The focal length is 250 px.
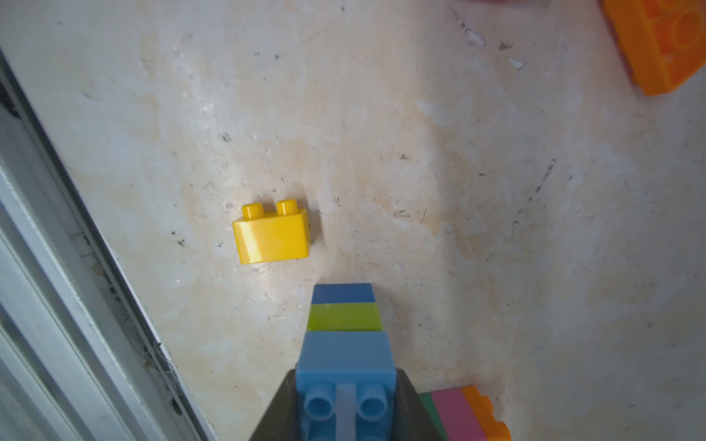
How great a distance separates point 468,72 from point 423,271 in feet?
0.293

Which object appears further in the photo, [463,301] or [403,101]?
[463,301]

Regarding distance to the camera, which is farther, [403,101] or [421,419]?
[403,101]

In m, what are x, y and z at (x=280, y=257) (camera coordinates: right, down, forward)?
(-0.031, 0.010, 0.114)

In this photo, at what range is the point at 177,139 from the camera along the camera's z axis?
113 millimetres

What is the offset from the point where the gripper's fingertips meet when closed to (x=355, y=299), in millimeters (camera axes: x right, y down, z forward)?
(3, -22, 22)

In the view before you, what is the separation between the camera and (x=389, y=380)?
7.6 centimetres

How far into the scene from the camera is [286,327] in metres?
0.140

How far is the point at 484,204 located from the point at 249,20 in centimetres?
13.1

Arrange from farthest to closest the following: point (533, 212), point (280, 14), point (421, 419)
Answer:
1. point (533, 212)
2. point (280, 14)
3. point (421, 419)

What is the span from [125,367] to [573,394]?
0.278 m

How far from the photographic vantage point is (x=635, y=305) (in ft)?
0.471

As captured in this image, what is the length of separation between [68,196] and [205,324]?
0.090 m

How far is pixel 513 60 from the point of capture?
109 millimetres

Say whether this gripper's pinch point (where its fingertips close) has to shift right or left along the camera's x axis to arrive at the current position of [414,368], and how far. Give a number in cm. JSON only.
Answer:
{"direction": "right", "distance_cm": 3.9}

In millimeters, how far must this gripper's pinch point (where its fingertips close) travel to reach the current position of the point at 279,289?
59

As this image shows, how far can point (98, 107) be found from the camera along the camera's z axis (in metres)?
0.108

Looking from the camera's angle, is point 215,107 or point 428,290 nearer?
point 215,107

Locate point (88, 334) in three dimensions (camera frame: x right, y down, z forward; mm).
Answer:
(-143, 51, 136)

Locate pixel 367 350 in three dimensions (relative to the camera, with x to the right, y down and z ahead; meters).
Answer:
(0.007, 0.036, 0.083)

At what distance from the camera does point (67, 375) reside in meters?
0.140

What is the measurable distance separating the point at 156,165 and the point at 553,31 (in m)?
0.185

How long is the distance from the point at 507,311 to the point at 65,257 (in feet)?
0.786

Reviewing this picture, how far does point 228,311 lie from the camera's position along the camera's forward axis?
136 mm

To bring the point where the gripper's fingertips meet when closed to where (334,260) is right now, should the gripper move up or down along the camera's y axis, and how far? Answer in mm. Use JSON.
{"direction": "up", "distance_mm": 37}

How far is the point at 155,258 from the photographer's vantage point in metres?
0.127

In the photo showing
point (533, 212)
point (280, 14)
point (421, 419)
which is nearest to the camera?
point (421, 419)
